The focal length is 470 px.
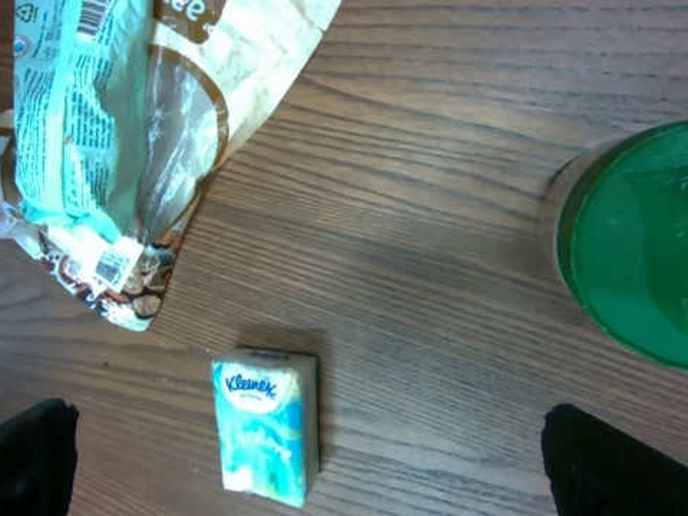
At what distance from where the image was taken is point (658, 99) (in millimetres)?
187

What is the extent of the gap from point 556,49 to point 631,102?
1.44 inches

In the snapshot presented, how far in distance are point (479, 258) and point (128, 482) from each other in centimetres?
27.8

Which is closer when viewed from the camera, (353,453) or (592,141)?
(592,141)

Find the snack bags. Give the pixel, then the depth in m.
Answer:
[112,144], 0.204 m

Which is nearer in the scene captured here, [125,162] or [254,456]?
[125,162]

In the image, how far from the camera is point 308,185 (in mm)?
237

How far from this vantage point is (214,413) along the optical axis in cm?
27.9

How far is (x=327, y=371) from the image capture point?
0.251m

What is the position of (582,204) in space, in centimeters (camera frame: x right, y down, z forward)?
(6.3, -1.4, 12.6)

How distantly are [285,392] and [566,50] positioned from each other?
0.646 ft

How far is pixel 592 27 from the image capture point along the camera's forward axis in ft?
0.624

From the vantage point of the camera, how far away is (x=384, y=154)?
22.3cm

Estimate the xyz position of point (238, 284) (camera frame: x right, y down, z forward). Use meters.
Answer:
(-0.059, 0.015, 0.259)

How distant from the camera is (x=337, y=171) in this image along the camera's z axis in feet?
0.759

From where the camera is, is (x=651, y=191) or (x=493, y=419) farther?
(x=493, y=419)

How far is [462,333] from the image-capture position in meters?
0.226

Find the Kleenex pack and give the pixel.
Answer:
(265, 427)

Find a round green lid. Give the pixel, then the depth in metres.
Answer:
(677,245), 0.122 metres

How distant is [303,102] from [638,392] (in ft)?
0.664
